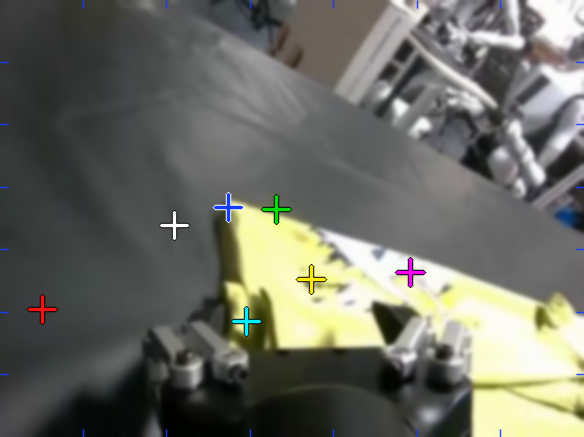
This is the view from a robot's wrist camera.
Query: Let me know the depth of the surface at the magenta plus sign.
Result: Maybe 37.9 centimeters.
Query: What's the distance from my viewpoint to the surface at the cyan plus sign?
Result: Close to 26.0 centimeters.
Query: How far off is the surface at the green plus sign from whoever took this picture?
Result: The depth is 33.2 centimeters.
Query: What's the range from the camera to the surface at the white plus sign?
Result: Depth: 26.2 centimeters.
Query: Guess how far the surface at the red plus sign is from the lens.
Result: Its depth is about 18.4 centimeters.
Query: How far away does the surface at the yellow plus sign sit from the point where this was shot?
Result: Roughly 29.7 centimeters.
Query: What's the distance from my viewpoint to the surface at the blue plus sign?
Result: 29.5 centimeters or so.
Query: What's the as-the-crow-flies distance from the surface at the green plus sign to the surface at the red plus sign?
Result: 18.9 centimeters or so.
